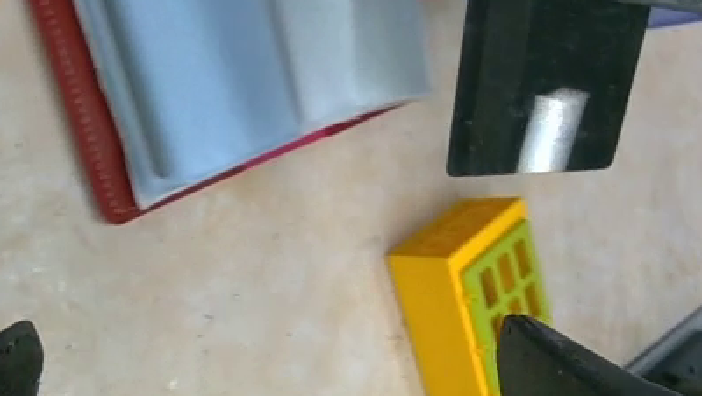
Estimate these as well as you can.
lens-to-point (x=262, y=42) distance - 0.260 m
nearer item, point (x=42, y=142) vs point (x=595, y=223) - Point (x=42, y=142)
camera-to-point (x=615, y=49) distance - 0.224 m
